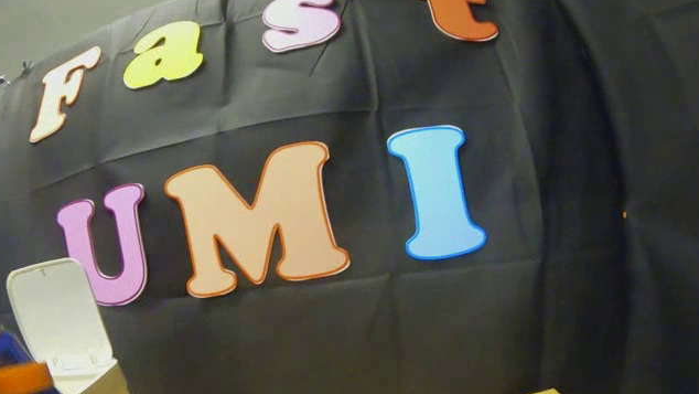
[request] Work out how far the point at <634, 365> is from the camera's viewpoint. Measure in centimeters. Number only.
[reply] 56.6
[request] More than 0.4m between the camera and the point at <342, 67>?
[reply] yes
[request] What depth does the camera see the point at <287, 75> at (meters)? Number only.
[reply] 0.758
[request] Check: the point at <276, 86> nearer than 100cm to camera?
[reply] yes
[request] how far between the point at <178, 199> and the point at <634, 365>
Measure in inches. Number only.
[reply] 44.2
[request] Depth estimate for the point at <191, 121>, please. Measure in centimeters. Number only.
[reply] 75.4
